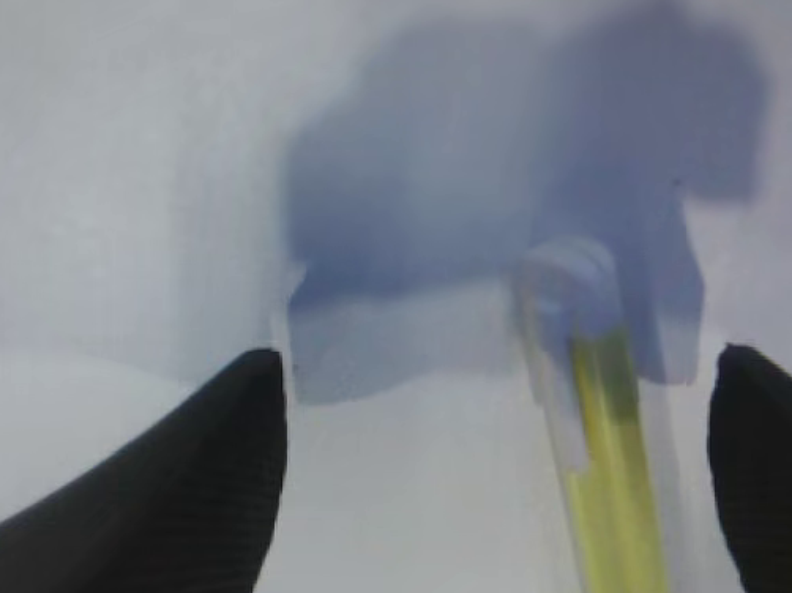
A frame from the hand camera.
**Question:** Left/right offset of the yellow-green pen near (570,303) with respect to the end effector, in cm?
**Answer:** 1 cm right to line up with the yellow-green pen.

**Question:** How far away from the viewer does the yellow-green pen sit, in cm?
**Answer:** The camera is 12 cm from the yellow-green pen.

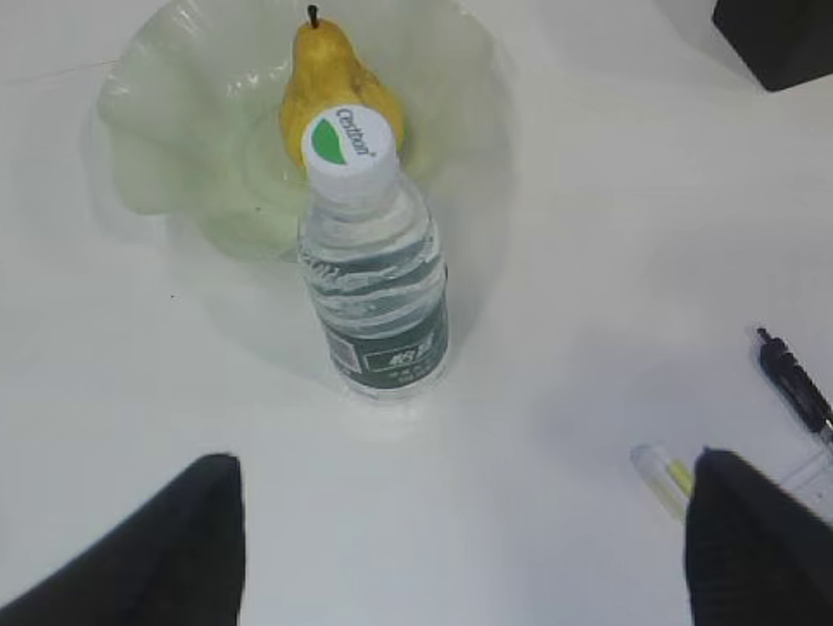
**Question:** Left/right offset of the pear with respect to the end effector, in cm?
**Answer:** 7 cm left to line up with the pear.

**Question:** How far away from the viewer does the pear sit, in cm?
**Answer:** The camera is 44 cm from the pear.

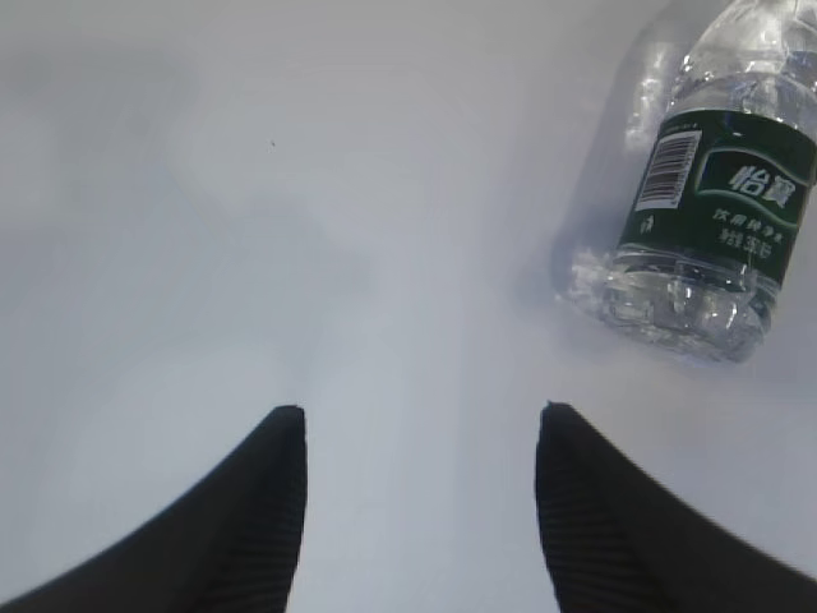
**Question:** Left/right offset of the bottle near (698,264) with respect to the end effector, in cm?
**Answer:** 10 cm right to line up with the bottle.

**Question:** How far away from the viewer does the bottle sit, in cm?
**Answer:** The camera is 22 cm from the bottle.

